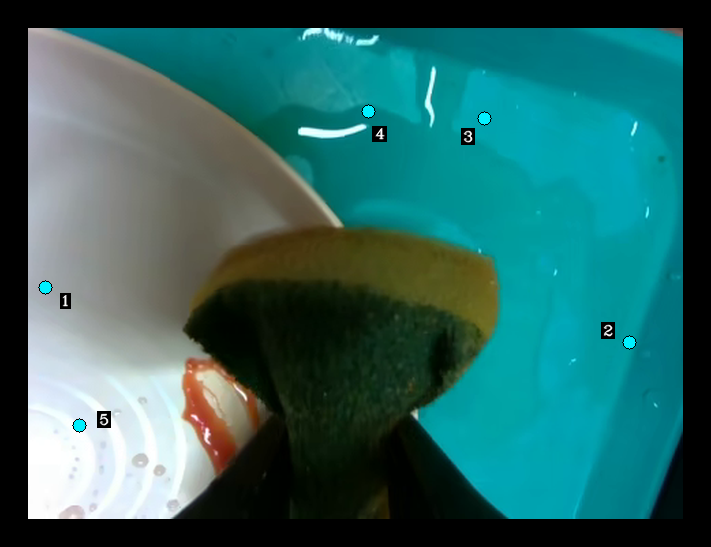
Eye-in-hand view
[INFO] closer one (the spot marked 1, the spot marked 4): The spot marked 1
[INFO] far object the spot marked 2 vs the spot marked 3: The spot marked 2
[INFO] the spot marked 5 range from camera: 11 centimetres
